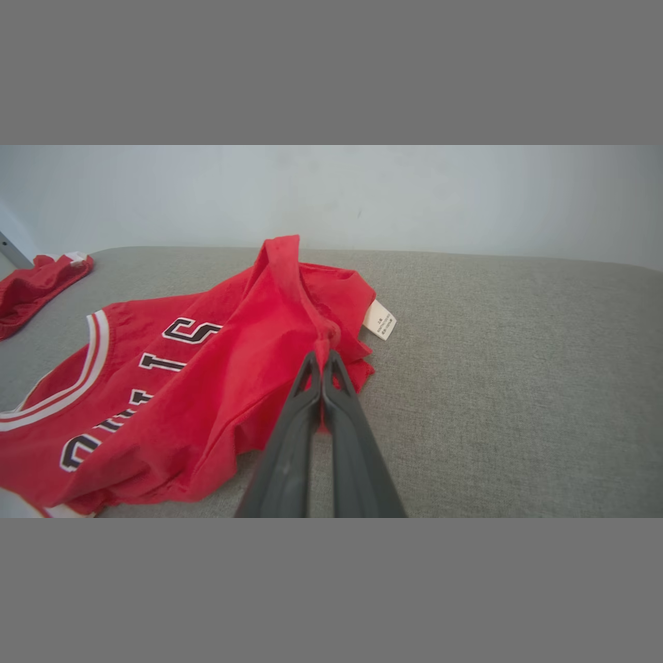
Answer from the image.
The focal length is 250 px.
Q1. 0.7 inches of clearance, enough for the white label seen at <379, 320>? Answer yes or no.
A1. No

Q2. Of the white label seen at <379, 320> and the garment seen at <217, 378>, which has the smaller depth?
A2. The garment

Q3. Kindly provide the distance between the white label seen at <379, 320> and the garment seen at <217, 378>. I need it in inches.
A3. Around 5.5 inches

